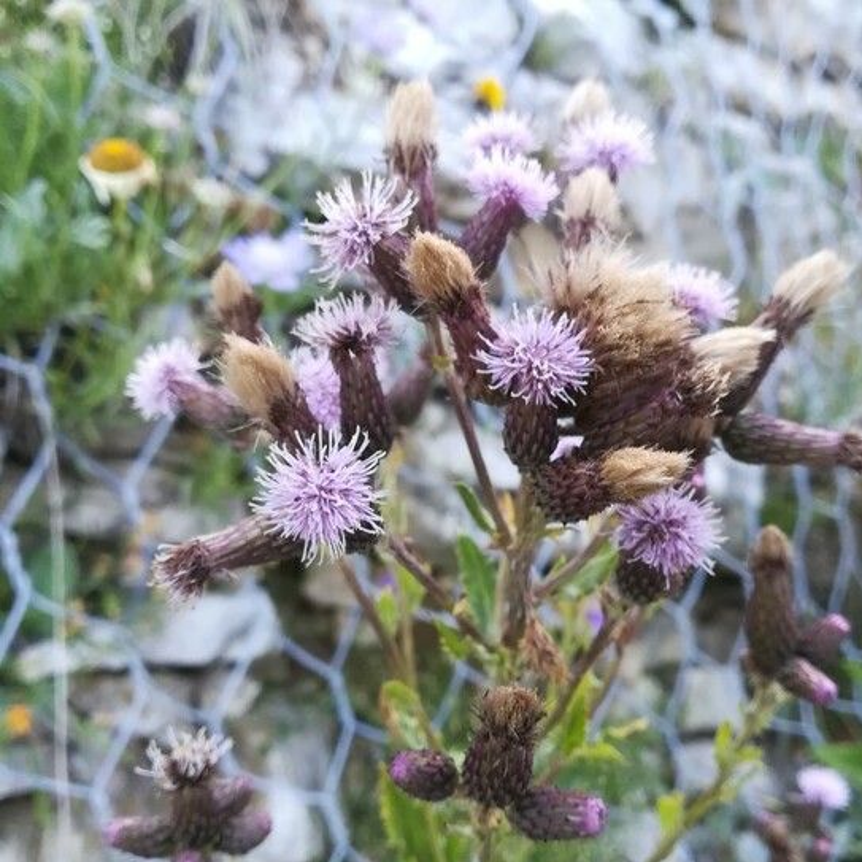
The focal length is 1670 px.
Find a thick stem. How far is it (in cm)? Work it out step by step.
Location: (469, 434)
Edge pixels: (431, 318), (507, 545)
Size in the image = sqrt((507 - 431)**2 + (545 - 318)**2) = 239 px
Physical size ~ 3.7 cm
Distance from the camera = focal length * physical size / size in the image = 1670 * 3.7 / 239 = 25.9 cm
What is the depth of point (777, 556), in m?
0.298
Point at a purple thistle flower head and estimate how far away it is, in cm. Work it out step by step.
Location: (321, 492)
Edge pixels: (254, 508), (372, 478)
Size in the image = sqrt((372 - 254)**2 + (508 - 478)**2) = 122 px
Physical size ~ 1.7 cm
Distance from the camera = focal length * physical size / size in the image = 1670 * 1.7 / 122 = 23.3 cm
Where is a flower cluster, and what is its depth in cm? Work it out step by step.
Location: (504, 772)
Edge pixels: (400, 751), (605, 818)
Size in the image = sqrt((605 - 400)**2 + (818 - 751)**2) = 216 px
Physical size ~ 3.3 cm
Distance from the camera = focal length * physical size / size in the image = 1670 * 3.3 / 216 = 25.5 cm
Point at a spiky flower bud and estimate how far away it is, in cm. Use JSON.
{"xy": [804, 445], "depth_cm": 26.7}
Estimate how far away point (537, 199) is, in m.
0.262
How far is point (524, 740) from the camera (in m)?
0.247
